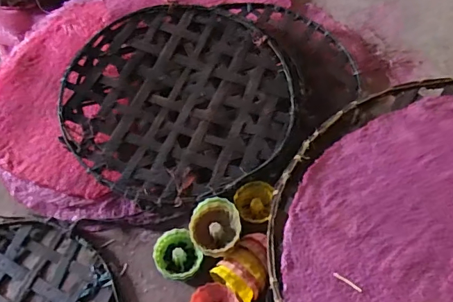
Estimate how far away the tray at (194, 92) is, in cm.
69.9
